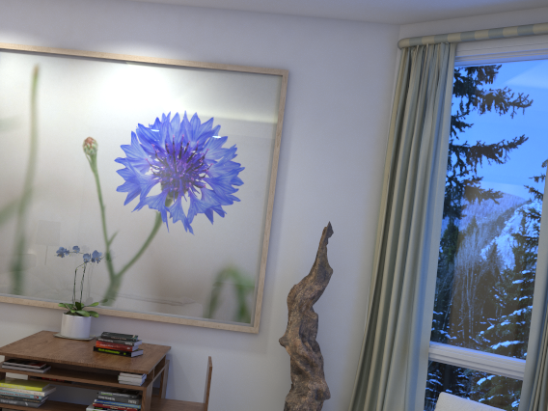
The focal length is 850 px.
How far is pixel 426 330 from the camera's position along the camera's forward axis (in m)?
4.47

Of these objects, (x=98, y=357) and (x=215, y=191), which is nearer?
(x=98, y=357)

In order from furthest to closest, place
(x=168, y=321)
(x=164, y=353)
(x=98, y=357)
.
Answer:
(x=168, y=321) > (x=164, y=353) > (x=98, y=357)

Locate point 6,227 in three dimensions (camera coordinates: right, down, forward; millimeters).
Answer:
(-1522, 121, 4749)

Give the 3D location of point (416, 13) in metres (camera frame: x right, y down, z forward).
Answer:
(0.72, -0.98, 4.55)

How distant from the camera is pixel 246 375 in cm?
473

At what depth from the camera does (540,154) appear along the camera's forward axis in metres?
4.26

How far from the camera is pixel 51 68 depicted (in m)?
4.78

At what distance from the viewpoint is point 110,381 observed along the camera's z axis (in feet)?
12.6

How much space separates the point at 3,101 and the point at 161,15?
1.02 meters

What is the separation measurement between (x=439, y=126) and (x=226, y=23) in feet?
4.26

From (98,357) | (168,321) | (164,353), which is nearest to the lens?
(98,357)

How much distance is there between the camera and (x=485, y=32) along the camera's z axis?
4353 mm

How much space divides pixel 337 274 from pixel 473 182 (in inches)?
34.2

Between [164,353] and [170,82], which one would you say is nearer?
[164,353]

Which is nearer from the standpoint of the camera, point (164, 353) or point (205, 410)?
point (205, 410)

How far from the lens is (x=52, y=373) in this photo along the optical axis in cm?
386

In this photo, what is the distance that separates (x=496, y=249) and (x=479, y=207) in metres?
0.23

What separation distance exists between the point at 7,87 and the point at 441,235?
8.32 feet

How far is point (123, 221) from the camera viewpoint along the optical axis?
4.75m

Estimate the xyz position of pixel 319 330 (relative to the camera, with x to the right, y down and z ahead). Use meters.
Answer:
(0.25, 0.69, 4.74)

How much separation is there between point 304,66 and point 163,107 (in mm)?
811

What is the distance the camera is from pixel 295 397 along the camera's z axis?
4.47m
